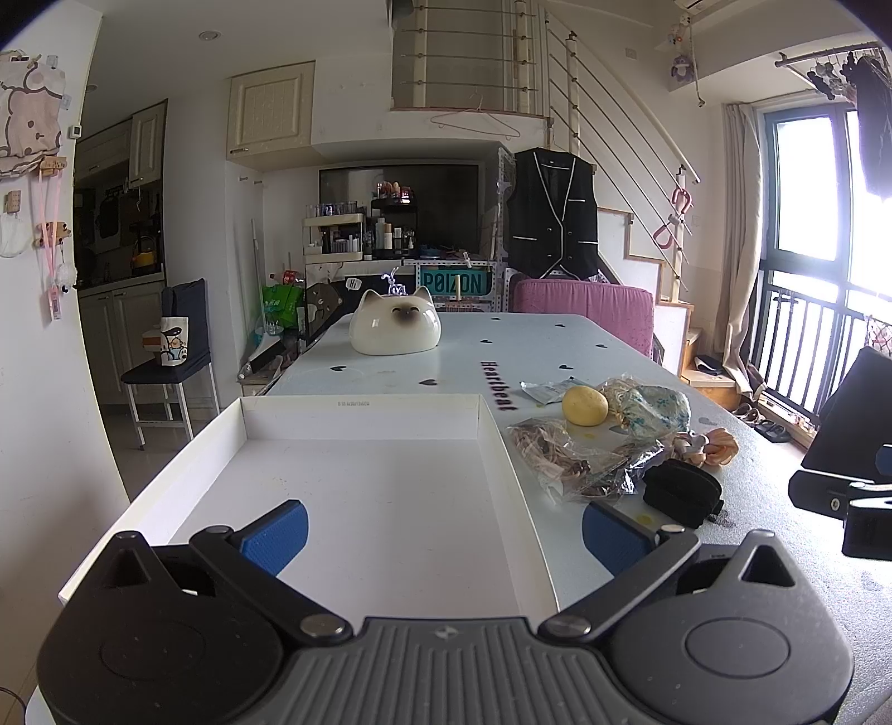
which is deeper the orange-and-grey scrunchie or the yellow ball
The yellow ball.
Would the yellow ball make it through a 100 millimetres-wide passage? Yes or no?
Yes.
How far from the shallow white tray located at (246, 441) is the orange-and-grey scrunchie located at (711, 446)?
511 millimetres.
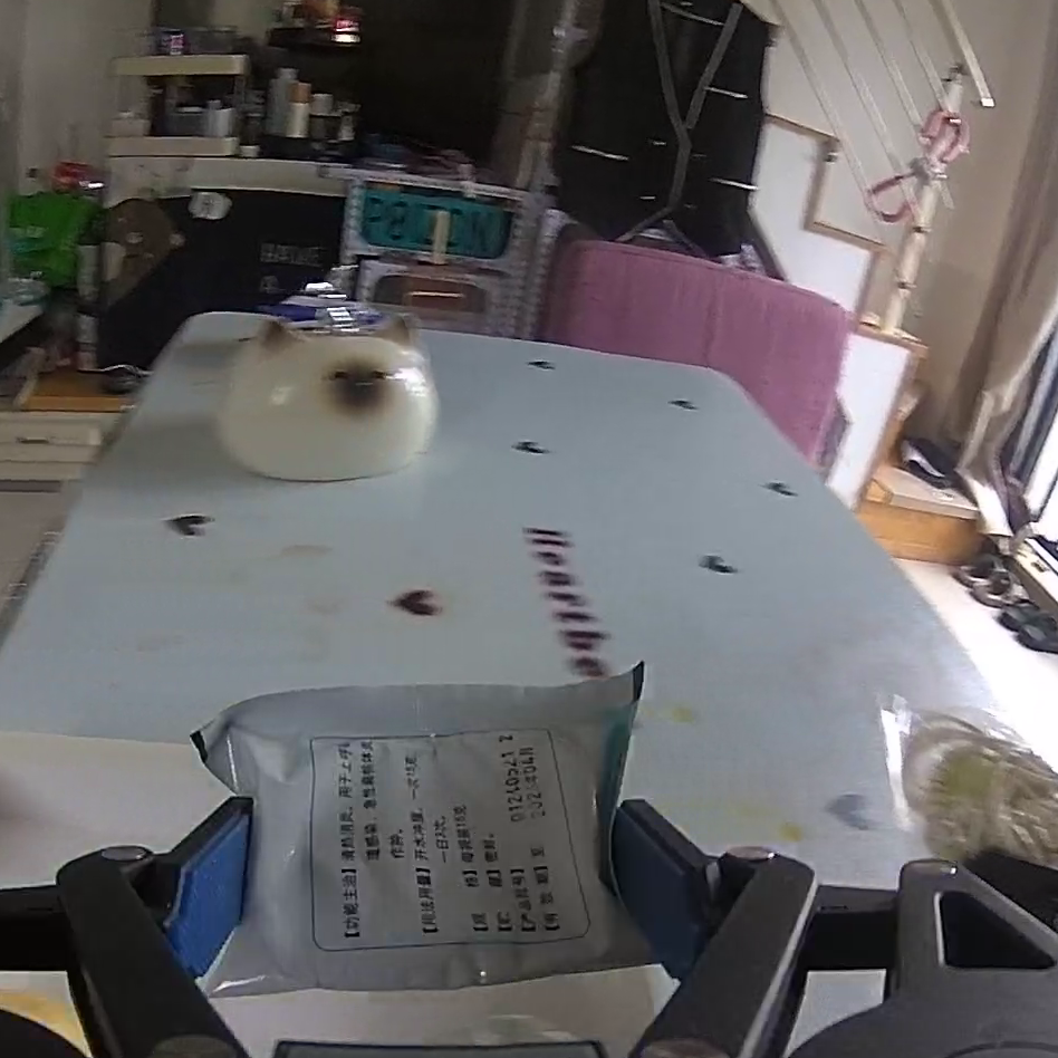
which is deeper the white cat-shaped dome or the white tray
The white cat-shaped dome.
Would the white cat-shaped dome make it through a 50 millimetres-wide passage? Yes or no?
No.
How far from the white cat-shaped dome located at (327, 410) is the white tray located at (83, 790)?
361 millimetres.
